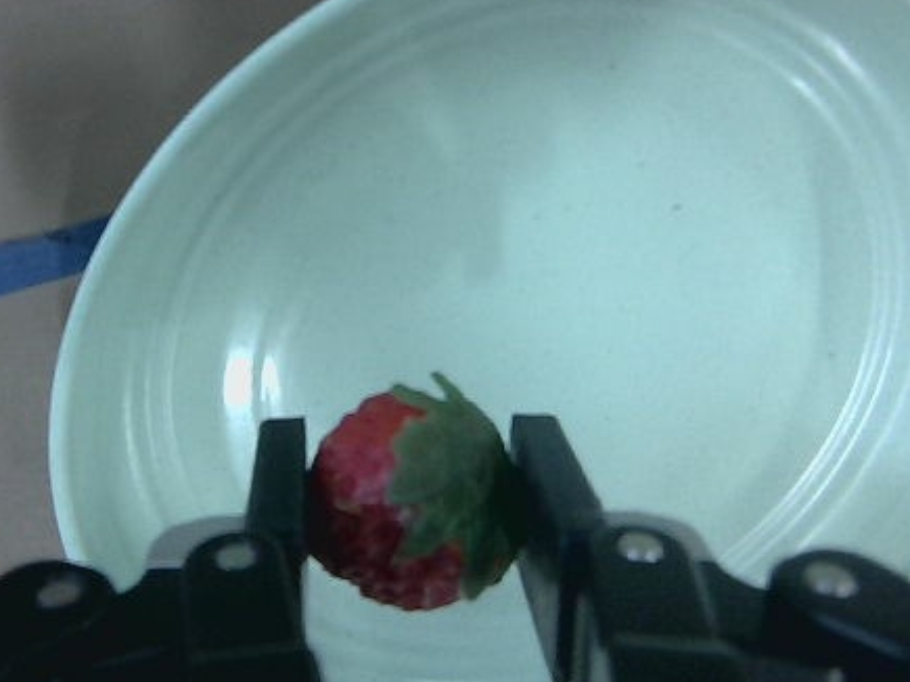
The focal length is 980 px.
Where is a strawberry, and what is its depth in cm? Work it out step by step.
Pixel: (417, 517)
Edges: (338, 425), (495, 582)
Span in the image = √((495 - 338)² + (582 - 425)²) = 222 px
Actual span ≈ 3.1 cm
Depth = focal length × actual span / span in the image = 980 × 3.1 / 222 = 13.7 cm
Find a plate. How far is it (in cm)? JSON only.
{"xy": [634, 168], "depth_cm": 18.9}
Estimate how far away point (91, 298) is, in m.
0.160
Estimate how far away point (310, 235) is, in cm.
18.0
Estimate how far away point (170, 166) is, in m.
0.153
